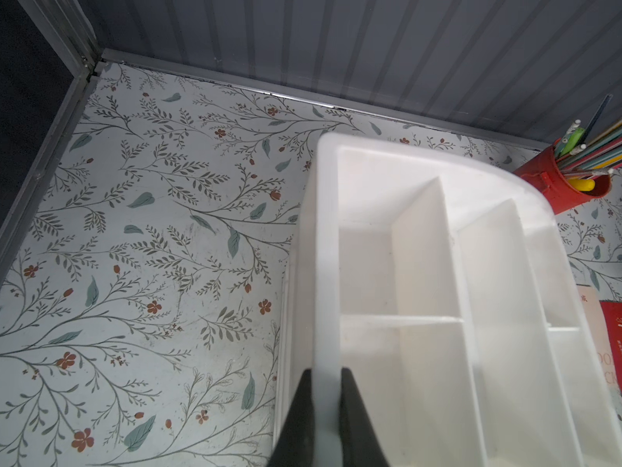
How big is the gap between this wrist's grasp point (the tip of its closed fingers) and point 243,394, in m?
0.254

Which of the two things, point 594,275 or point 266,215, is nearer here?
point 266,215

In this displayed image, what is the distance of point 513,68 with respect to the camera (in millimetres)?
417

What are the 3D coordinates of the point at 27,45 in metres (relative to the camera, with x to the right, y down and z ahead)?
(-0.383, -0.238, 0.374)

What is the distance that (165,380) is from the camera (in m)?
0.298

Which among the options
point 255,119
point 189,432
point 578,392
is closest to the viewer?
point 578,392

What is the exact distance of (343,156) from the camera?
0.415 feet

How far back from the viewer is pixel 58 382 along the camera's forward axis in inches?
11.18

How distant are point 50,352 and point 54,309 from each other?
0.135ft

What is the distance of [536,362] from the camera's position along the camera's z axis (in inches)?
5.43

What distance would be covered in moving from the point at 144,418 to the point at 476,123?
2.286ft

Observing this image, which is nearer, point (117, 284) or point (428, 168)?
point (428, 168)

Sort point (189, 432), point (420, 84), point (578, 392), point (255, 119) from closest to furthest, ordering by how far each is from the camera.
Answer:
point (578, 392)
point (189, 432)
point (255, 119)
point (420, 84)

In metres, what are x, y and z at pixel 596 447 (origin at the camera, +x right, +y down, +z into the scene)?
(0.151, 0.106, 0.130)

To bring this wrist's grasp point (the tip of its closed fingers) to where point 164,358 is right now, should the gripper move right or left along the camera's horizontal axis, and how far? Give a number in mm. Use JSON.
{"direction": "left", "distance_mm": 170}

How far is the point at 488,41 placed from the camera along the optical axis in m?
0.385

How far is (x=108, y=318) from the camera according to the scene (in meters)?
0.309

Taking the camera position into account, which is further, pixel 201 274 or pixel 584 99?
pixel 584 99

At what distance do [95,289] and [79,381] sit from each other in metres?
0.090

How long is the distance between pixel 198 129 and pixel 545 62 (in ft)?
1.844

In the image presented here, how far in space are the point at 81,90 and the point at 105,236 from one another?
10.18 inches

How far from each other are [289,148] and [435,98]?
11.86 inches

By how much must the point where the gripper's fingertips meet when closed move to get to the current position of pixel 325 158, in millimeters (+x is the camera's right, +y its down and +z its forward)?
(2, -82, 21)

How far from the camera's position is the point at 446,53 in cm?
40.7

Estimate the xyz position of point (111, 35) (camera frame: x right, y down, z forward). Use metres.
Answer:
(-0.318, -0.296, 0.434)

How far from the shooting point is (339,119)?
0.458 meters

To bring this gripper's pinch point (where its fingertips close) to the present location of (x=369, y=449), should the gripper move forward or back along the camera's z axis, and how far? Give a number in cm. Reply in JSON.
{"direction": "back", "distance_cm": 3.4}
